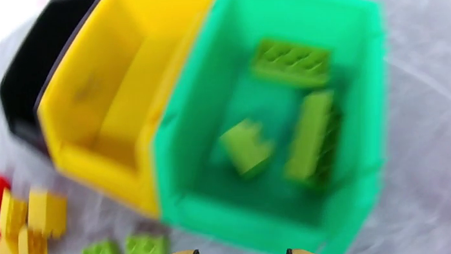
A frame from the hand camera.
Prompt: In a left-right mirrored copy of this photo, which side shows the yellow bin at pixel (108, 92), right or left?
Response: Right.

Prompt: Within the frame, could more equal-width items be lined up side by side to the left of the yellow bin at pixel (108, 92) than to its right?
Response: No.

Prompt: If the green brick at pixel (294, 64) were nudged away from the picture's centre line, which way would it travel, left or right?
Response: Right.

